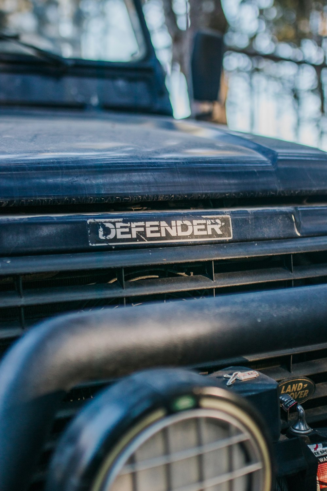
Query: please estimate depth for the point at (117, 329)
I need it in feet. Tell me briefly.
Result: Roughly 4 feet from the viewpoint.
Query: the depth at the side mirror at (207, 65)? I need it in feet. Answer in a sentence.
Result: I'd say 8 feet.
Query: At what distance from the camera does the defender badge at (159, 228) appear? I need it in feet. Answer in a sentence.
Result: I'd estimate 5 feet.
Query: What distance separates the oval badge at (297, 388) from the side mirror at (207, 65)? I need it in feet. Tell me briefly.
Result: roughly 4 feet
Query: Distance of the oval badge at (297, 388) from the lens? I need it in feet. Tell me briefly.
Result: Maybe 5 feet.
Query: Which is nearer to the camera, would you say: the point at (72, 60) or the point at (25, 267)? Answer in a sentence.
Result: I'd say the point at (25, 267).
